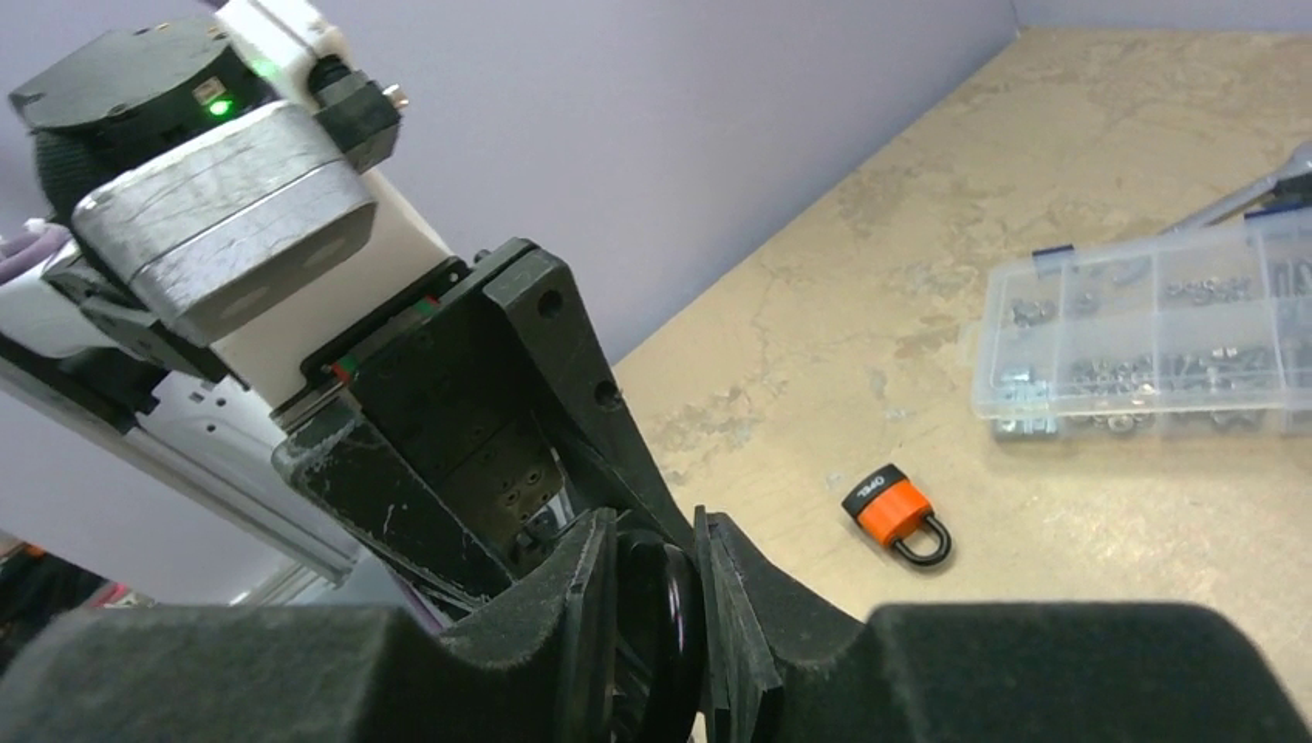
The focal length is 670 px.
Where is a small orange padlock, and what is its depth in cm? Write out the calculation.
Pixel: (890, 510)
Endpoints: (863, 479), (940, 562)
Span in pixels = √((940 − 863)² + (562 − 479)²) = 113 px
Physical span ≈ 7.0 cm
Distance = focal length × physical span ÷ span in pixels = 670 × 7.0 ÷ 113 = 41.5 cm
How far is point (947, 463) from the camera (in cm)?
45.7
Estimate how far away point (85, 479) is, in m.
0.81
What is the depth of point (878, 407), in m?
0.52
